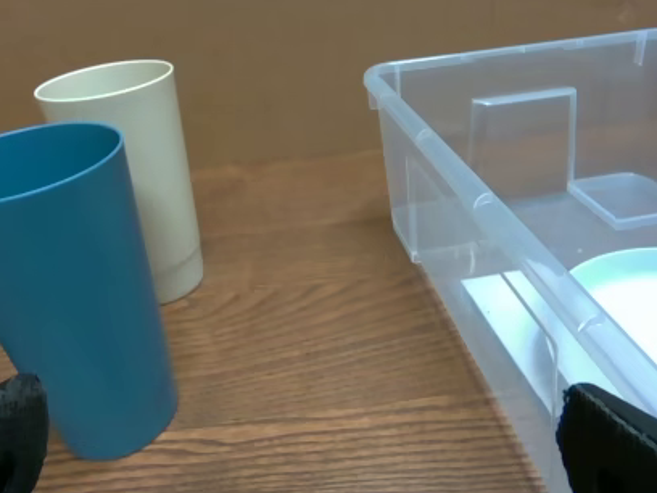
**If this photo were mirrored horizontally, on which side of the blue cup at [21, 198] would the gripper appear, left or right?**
left

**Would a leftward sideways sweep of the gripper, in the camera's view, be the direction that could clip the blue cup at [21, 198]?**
yes

